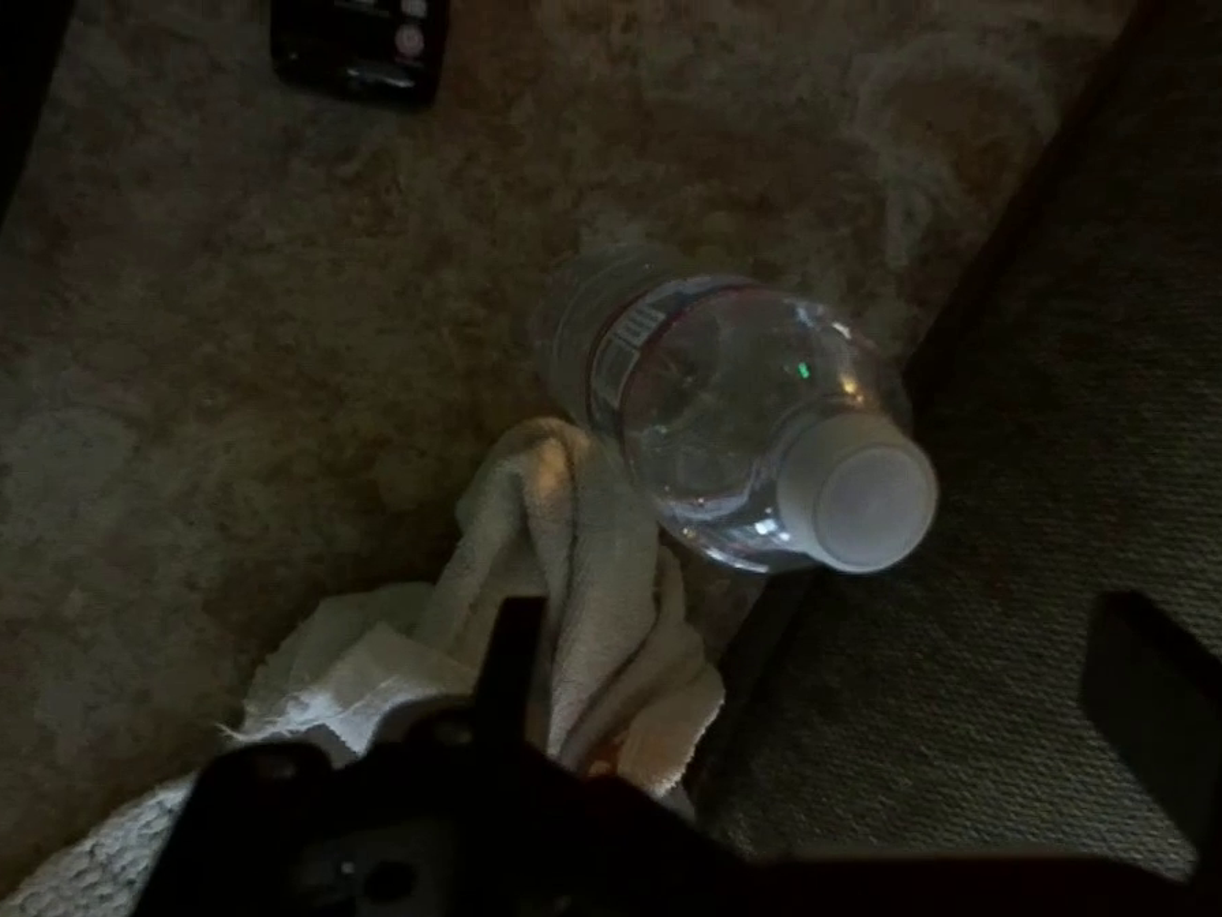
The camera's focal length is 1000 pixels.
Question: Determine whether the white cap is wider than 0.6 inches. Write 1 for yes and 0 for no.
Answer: 1

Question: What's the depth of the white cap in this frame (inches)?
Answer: 7.2

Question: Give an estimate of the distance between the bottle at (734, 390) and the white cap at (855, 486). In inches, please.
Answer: 1.5

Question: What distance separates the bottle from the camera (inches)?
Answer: 8.2

